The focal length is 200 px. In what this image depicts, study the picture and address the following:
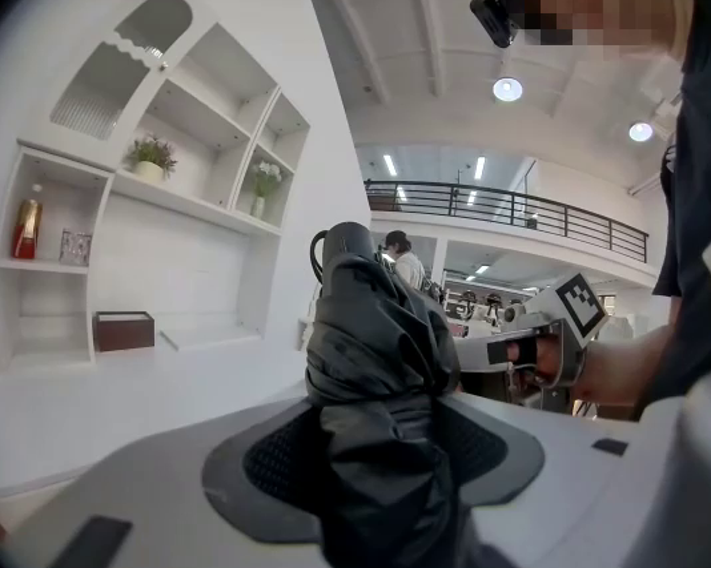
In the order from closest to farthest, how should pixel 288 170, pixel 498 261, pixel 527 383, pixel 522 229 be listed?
pixel 527 383 < pixel 288 170 < pixel 522 229 < pixel 498 261

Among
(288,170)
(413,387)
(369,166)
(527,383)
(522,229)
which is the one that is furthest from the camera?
(369,166)

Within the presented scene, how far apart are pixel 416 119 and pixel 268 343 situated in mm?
5667

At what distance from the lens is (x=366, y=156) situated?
532.6cm

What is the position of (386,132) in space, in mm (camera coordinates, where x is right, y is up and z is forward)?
(723, 3833, 4338)

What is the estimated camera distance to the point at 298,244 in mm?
1402

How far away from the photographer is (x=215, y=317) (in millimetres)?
891

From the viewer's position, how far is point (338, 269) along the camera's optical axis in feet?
0.353

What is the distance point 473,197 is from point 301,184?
12.744 feet

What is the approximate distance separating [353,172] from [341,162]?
11.01 inches

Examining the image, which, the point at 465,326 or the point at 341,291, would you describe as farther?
the point at 465,326

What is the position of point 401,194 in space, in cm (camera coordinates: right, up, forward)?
(102.4, 204.9, 429.5)

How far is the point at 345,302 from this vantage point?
0.328 feet

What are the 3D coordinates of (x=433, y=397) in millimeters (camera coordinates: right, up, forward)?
(39, -58, 89)

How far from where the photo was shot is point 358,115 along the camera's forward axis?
453.6 centimetres

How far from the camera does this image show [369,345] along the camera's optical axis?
3.56 inches

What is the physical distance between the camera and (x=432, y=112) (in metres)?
3.831

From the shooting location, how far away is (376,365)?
8.8 cm

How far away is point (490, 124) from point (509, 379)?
5.788m

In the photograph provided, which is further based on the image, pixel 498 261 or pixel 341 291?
pixel 498 261

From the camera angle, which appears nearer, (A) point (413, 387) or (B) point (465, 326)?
(A) point (413, 387)

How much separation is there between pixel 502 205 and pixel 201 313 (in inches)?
193.22

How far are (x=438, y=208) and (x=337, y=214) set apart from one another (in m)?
3.027
